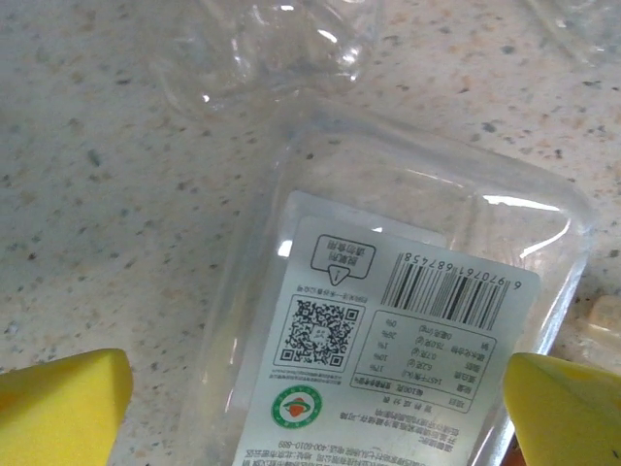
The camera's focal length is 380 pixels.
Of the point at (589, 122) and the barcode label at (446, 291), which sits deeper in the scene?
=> the point at (589, 122)
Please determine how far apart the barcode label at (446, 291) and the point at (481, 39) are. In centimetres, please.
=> approx. 9.1 centimetres
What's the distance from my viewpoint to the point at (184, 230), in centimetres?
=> approx. 13.1 centimetres
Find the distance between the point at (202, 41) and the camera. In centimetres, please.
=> approx. 12.0 centimetres
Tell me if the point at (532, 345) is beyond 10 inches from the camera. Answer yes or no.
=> no
